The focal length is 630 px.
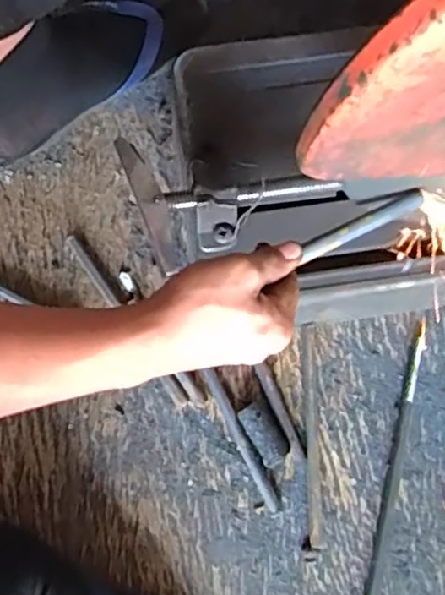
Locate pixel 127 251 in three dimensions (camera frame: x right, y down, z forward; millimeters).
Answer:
(-92, -44, 614)

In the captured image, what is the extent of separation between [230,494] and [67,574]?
155 millimetres

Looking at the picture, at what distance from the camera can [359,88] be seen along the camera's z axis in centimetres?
27.4

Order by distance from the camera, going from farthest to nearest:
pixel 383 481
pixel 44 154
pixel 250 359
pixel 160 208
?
pixel 44 154, pixel 383 481, pixel 160 208, pixel 250 359

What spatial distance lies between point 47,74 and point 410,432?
0.460m

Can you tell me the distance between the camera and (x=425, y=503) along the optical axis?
563 millimetres

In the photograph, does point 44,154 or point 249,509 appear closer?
point 249,509

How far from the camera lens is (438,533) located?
55.6cm

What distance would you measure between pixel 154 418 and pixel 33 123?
286 millimetres

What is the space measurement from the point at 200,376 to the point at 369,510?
19.3 centimetres

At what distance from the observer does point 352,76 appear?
274 millimetres

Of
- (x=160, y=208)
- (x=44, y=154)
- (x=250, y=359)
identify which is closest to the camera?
(x=250, y=359)

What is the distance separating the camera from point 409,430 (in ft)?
1.895

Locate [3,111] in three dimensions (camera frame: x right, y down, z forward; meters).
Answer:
(-0.191, -0.162, 0.560)

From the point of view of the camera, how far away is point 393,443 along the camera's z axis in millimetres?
575

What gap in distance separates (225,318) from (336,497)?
0.276 metres

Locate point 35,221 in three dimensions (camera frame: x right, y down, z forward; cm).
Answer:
(-18.4, -7.4, 62.2)

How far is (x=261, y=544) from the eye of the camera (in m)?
0.549

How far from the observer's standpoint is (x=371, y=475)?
567mm

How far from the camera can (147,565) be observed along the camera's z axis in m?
0.543

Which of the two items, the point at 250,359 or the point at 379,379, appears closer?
the point at 250,359
